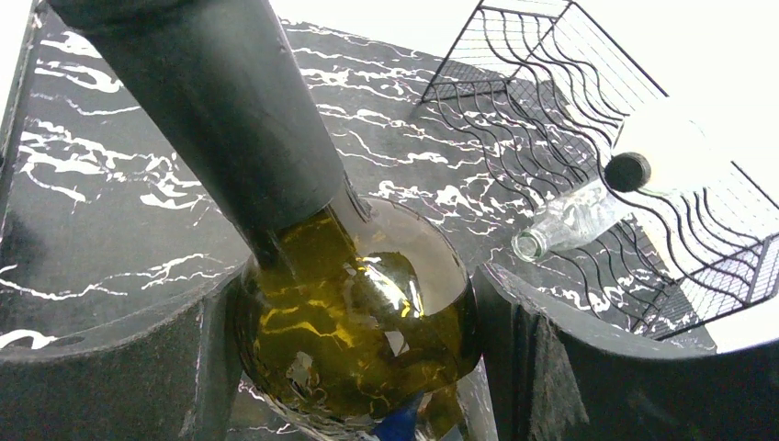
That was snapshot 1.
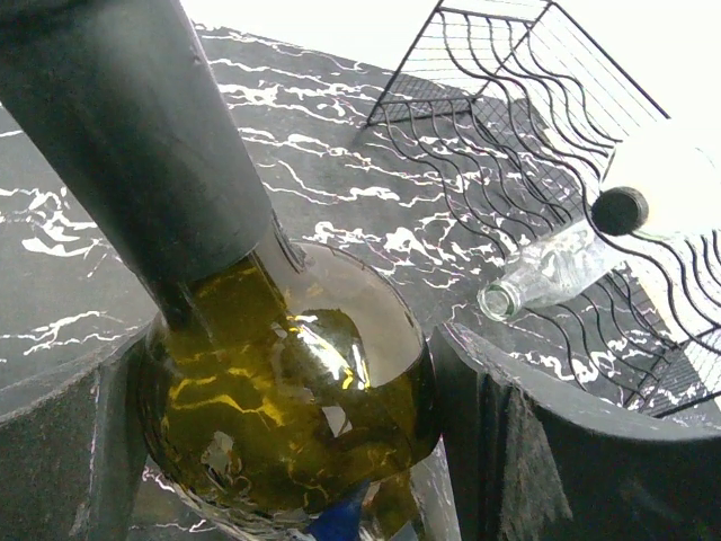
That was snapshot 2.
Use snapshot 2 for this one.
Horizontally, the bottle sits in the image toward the right.
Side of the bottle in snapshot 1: right.
